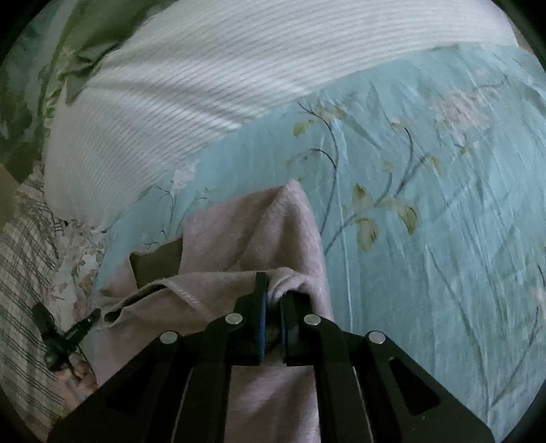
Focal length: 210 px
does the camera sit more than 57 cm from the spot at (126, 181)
no
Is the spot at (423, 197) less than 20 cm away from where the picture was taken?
yes
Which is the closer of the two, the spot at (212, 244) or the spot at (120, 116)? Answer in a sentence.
Checking the spot at (212, 244) against the spot at (120, 116), the one with less depth is the spot at (212, 244).
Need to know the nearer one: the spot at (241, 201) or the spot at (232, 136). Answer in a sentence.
Between the spot at (241, 201) and the spot at (232, 136), the lens is nearest to the spot at (241, 201).
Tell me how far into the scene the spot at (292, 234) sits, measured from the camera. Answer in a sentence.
The distance between the lens and the spot at (292, 234) is 13.8 cm.
